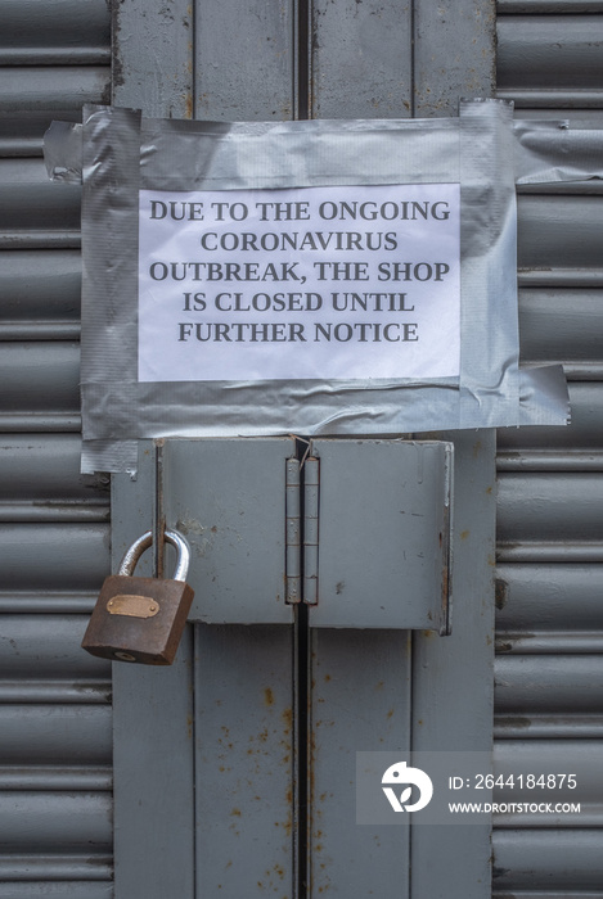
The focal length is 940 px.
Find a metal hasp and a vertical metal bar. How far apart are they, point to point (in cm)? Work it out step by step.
Metal hasp: at (315, 529), depth ≈ 79.0 cm
Vertical metal bar: at (311, 531), depth ≈ 79.1 cm
Offset across the image ≈ 0.3 cm
Depth offset = 79.1 - 79.0 = 0.1 cm
Straight-line distance = √(offset across the image² + depth offset²) = √(0.3² + 0.1²) = 0.3 cm
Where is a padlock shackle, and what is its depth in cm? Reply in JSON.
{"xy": [148, 542], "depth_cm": 76.8}
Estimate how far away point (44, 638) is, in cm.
88.0
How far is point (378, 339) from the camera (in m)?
0.844
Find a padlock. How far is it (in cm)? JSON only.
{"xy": [142, 609], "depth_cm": 70.9}
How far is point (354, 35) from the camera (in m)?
0.845
